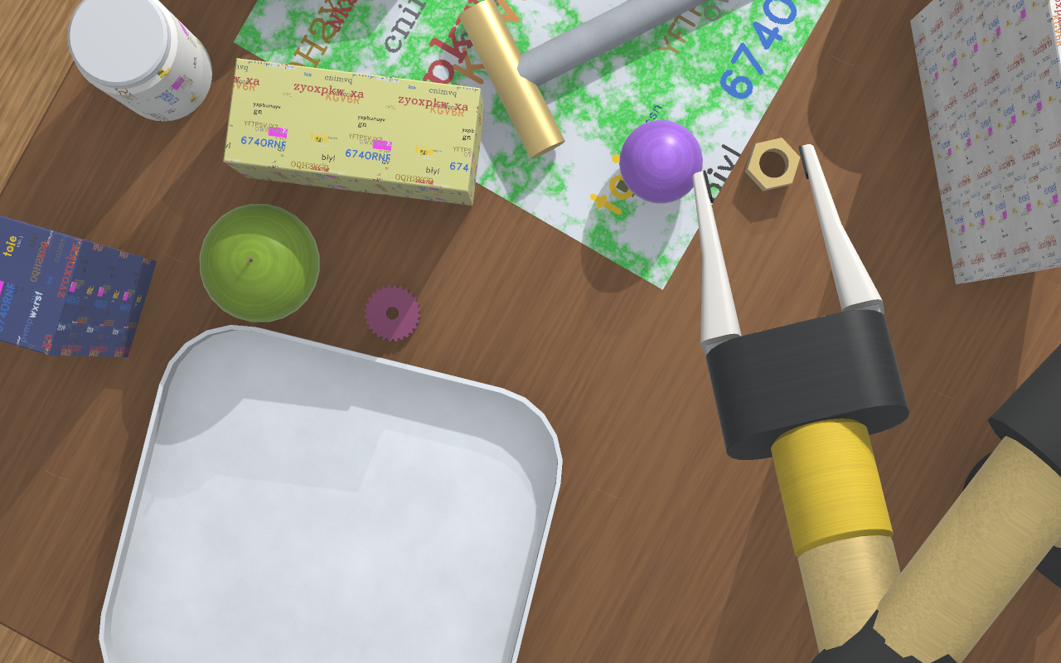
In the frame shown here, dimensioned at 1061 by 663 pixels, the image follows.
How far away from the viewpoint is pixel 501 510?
1.222 m

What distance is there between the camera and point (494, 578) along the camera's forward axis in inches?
48.06

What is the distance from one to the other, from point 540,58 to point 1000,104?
32.0 centimetres

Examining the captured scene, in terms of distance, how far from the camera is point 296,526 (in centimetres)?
122.1

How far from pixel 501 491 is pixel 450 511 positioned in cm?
3.8

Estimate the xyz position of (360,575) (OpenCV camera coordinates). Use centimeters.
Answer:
(-11.8, 16.9, 122.1)

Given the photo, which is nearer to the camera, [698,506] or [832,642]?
[832,642]

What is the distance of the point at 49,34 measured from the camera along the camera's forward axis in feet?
7.090

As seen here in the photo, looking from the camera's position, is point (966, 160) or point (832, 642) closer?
point (832, 642)

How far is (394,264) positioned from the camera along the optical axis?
1228 mm

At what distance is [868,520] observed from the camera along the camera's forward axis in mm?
876

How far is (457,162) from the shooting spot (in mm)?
1131

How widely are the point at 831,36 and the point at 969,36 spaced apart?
156mm

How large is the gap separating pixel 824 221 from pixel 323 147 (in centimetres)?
35.0

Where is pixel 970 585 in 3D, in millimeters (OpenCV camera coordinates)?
(207, 119, 828)

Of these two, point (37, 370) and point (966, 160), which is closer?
point (966, 160)

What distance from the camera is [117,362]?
122.7 cm
